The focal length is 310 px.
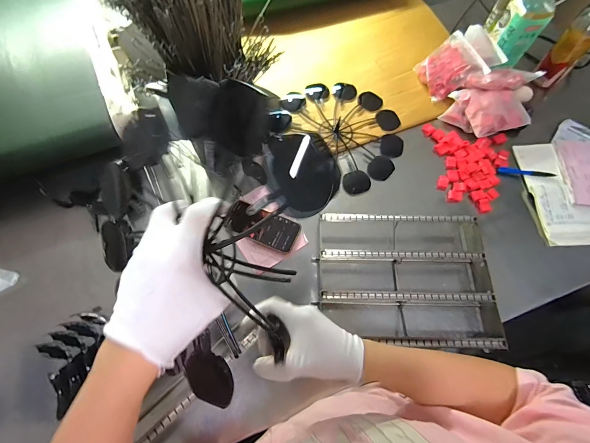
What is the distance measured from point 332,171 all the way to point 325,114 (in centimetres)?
16.3

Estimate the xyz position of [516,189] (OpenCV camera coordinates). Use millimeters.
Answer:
(513, -74, 715)

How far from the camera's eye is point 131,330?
0.25 meters

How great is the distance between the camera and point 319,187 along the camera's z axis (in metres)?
0.69

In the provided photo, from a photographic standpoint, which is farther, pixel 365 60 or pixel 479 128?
pixel 365 60

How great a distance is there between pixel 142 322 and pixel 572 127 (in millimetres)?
987

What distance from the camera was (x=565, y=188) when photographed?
2.212ft

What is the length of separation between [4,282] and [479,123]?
1.05m

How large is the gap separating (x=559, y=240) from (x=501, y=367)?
1.349 ft

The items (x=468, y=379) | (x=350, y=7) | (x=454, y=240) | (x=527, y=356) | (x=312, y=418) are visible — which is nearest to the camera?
(x=468, y=379)

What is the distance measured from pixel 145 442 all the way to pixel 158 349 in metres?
0.33

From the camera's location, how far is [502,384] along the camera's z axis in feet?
1.19

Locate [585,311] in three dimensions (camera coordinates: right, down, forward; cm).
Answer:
(120.5, 37.4, 127.7)

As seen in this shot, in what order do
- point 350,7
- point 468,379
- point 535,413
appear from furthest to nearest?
point 350,7 → point 468,379 → point 535,413

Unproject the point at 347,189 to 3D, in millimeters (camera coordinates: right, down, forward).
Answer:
(120, -73, 697)

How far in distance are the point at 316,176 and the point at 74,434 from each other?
0.57 m

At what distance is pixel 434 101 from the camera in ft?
2.54

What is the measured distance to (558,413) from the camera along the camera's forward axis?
305 mm

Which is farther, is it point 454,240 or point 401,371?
point 454,240

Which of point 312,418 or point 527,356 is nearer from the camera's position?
point 312,418

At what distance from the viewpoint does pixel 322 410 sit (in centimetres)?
47.1

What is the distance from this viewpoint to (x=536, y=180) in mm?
685

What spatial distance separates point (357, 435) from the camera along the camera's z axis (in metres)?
0.33
